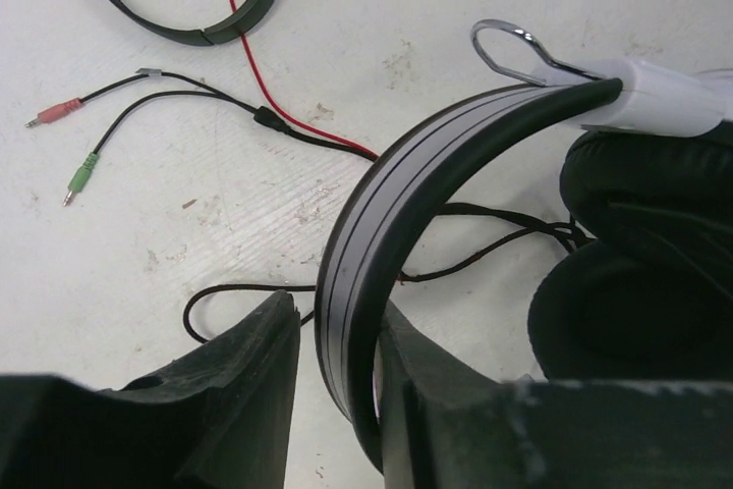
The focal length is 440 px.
If the items were numbered upward starting from the bottom of the picture, which of the green plug or the black headphones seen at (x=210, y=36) gets the larger number?
Answer:
the black headphones
If the gripper sweeps from the far left of the camera view to the far right, does it pass the green plug after or before passing its current position?
Answer:
before
If this photo were flipped top-to-bottom, on which side of centre would the green plug be: right or left?
Answer:
left
If you slide a sheet of paper up over the printed photo from its bottom edge, which of the green plug or the black headphones gets hidden first?
Answer:
the green plug
